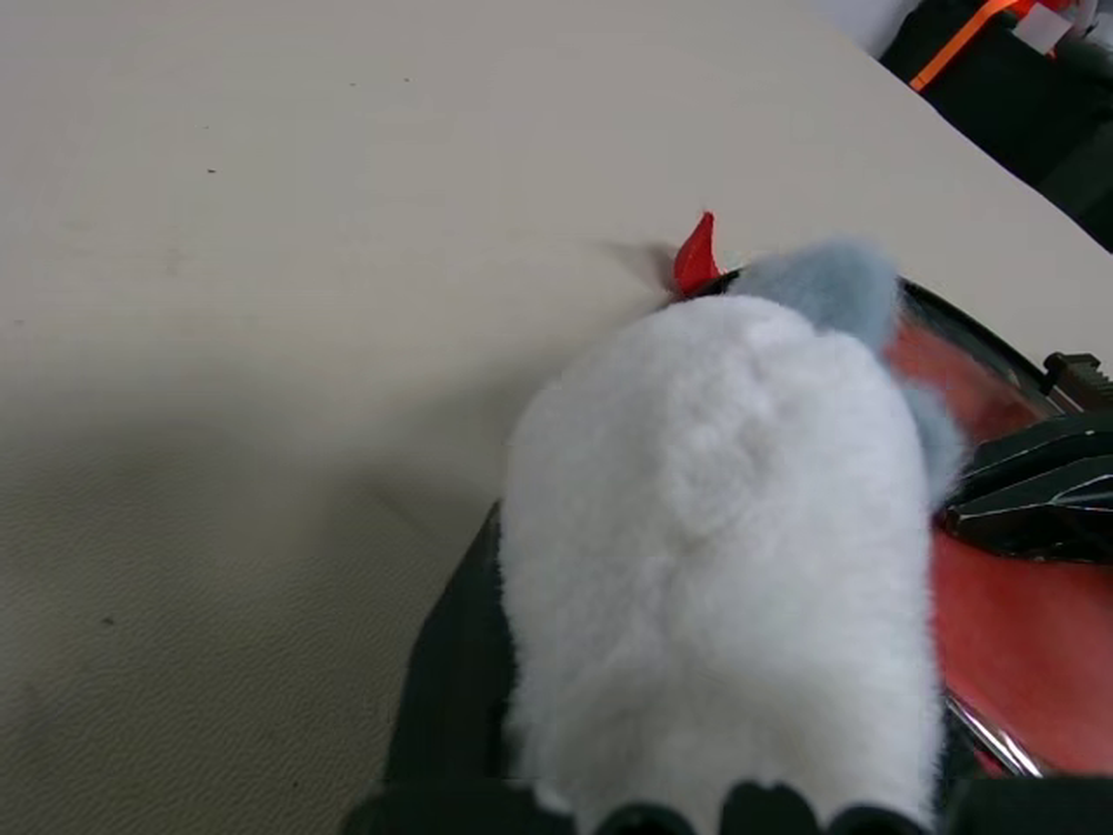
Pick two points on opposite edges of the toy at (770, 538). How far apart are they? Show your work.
Physical span ≈ 4.1 cm
Edge pixels: (501, 538), (929, 538)
Span in the image = 929 - 501 = 428 px
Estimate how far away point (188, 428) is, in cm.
10.8
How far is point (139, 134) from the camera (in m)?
0.138
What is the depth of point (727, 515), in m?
0.057
